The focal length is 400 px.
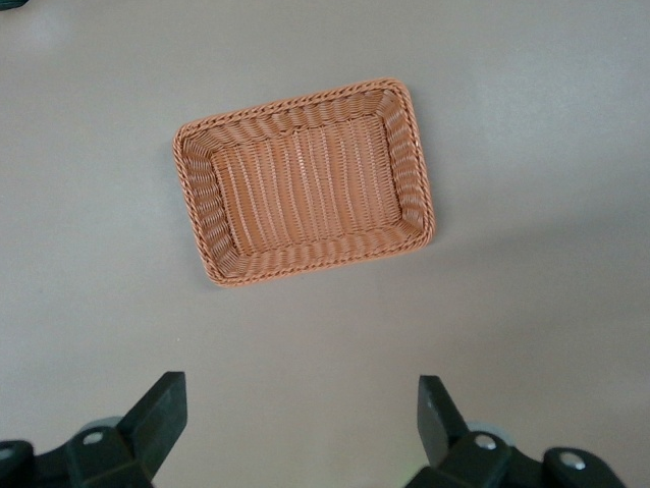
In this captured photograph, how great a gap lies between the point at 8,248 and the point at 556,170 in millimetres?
896

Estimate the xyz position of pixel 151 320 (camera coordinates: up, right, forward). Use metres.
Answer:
(-0.129, -0.293, 0.665)

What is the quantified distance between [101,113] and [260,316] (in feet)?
1.34

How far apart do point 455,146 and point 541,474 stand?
57.2 centimetres

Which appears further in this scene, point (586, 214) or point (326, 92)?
point (586, 214)

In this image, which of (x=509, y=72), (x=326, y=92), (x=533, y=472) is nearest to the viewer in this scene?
(x=533, y=472)

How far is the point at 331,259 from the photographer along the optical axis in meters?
0.58

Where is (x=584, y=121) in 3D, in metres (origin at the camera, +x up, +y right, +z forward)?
(0.187, 0.396, 0.597)

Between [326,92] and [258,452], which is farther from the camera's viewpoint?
[258,452]

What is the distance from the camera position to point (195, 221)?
1.895 ft

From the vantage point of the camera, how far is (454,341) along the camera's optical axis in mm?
650

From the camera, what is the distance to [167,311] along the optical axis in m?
0.66

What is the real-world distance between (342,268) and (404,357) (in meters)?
0.18

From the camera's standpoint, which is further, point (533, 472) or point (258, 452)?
point (258, 452)

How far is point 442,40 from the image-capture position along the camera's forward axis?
0.59m

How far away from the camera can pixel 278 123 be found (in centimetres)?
58.4

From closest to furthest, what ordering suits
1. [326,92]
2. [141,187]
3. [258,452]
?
[326,92] → [141,187] → [258,452]

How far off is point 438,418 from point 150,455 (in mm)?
90

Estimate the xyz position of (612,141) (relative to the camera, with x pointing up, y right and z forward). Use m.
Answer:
(0.158, 0.442, 0.599)

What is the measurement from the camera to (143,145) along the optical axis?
2.053ft

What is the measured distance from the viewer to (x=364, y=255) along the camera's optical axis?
575 mm

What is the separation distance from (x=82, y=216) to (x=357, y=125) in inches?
18.43

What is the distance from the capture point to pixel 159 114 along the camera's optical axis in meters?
0.62
